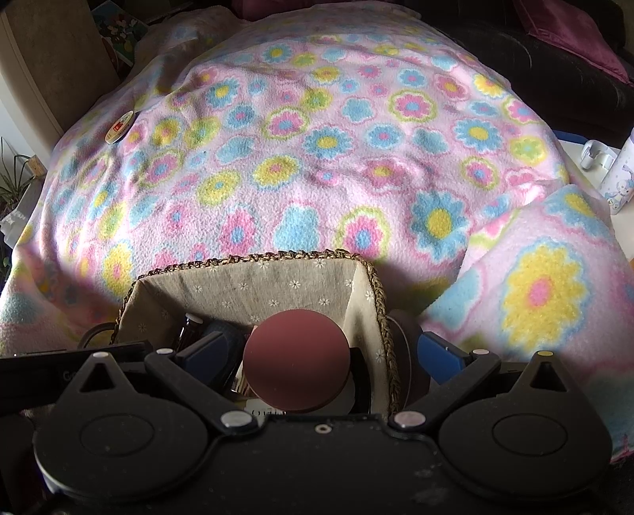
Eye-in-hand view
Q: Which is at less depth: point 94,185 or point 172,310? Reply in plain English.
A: Point 172,310 is nearer.
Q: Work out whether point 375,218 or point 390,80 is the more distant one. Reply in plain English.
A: Point 390,80 is the more distant one.
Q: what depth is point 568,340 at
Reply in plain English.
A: It's 9.1 cm away.
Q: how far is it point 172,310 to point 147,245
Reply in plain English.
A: 7.4 cm
